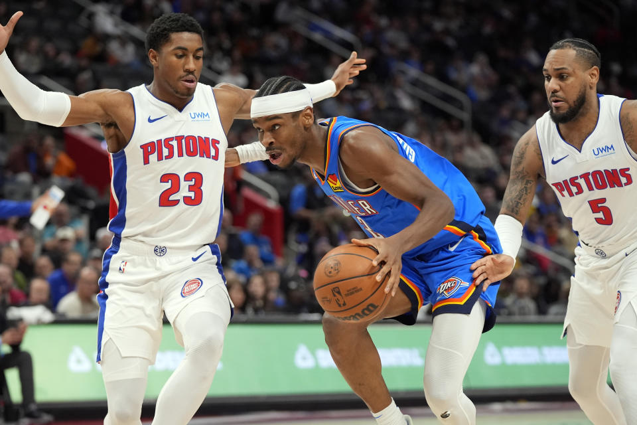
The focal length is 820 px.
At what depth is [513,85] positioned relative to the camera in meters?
20.4

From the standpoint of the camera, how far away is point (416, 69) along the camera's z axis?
1909 cm

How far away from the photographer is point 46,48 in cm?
1372

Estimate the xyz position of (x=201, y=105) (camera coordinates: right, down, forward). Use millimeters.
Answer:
(-704, -644, 4914)

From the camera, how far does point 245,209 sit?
45.6ft

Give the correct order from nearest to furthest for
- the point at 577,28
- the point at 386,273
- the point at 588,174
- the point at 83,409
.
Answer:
the point at 386,273, the point at 588,174, the point at 83,409, the point at 577,28

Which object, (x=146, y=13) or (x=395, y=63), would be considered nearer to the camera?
(x=146, y=13)

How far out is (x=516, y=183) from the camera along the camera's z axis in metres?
5.18

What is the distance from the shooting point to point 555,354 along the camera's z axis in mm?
10586

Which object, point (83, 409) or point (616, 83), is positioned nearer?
point (83, 409)

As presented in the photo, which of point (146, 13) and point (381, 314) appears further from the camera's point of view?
point (146, 13)

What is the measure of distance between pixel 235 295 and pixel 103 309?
16.9 feet

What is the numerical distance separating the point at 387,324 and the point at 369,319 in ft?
18.2

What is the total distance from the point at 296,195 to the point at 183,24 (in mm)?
9037

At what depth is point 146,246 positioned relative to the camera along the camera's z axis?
183 inches

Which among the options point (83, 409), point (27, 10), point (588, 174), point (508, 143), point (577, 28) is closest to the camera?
point (588, 174)

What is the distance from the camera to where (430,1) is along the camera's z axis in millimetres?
21266

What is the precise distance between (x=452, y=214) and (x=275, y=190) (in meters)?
10.2

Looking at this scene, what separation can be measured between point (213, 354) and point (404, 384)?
18.4 ft

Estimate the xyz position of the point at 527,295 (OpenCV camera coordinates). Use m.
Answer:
(3.11, 1.24, 12.16)

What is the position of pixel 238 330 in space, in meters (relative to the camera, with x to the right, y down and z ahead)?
(-0.88, 1.30, 9.03)

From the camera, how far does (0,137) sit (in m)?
13.0

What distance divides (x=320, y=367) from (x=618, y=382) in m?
5.26
